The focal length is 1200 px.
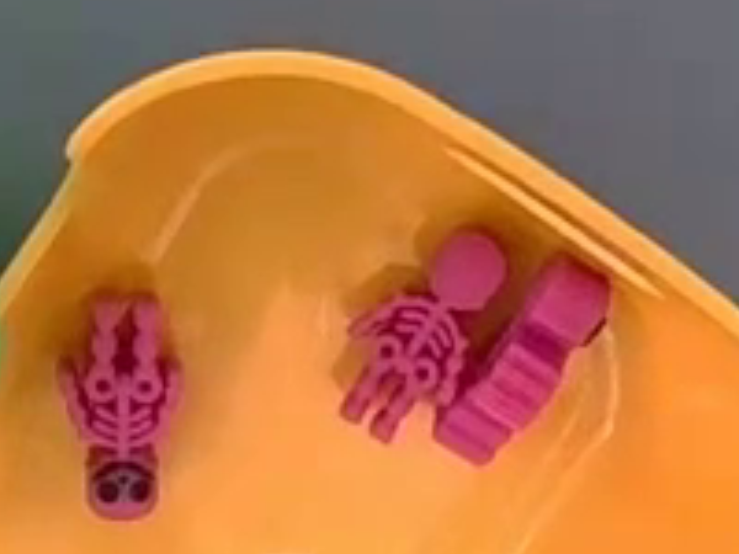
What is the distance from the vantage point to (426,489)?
0.644 ft

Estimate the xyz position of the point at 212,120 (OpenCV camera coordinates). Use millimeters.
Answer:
(-22, -21, 173)

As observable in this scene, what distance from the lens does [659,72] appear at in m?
0.18

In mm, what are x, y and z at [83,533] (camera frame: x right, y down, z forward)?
(-46, 42, 195)

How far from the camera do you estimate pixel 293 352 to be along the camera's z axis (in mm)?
190

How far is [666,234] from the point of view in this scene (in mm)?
191

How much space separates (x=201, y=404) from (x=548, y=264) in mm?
58

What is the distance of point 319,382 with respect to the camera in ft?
0.63

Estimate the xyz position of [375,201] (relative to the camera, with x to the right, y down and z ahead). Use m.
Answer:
(0.001, -0.011, 0.184)

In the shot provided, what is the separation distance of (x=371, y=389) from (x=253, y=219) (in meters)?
0.03

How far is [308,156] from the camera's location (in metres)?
0.18

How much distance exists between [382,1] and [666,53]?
0.142 feet

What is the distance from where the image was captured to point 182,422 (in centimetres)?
19.1

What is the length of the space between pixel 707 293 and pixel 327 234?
2.74 inches

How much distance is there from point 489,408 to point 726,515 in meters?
0.04

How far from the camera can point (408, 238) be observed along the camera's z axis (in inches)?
7.32

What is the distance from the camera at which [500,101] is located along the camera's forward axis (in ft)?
0.61

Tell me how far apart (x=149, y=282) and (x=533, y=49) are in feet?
0.22
